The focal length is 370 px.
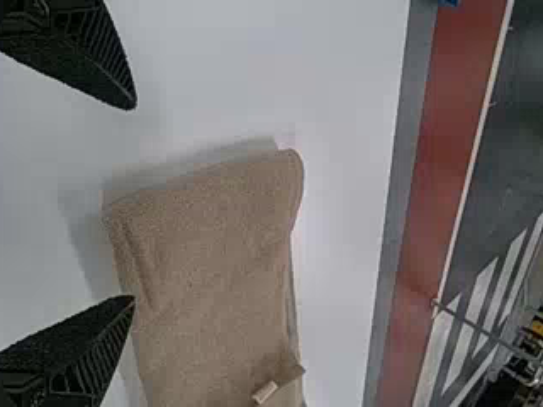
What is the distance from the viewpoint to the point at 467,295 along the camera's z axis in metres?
4.05

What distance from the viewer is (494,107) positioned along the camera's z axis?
2.73 m

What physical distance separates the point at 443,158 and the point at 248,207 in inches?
97.39

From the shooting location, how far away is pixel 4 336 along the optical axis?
258 millimetres

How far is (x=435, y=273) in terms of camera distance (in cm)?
313.7

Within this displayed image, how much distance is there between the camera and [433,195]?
2.57 m

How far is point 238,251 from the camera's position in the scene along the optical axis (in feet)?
1.11

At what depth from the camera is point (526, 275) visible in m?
5.80

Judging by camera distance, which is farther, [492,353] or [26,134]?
[492,353]

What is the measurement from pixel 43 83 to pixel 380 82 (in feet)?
1.10

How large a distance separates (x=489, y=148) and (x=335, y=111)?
312.2cm

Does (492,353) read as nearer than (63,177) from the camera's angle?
No

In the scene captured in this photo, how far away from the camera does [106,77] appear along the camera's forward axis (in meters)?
0.15

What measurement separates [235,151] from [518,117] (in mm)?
3672

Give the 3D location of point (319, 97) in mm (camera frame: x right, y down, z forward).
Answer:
(49, -107, 368)

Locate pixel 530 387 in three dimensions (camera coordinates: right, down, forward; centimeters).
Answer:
(480.4, 342.3, 663.2)

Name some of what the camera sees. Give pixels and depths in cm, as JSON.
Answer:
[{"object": "towel", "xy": [211, 262], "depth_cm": 32.1}]

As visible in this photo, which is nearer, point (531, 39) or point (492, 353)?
point (531, 39)
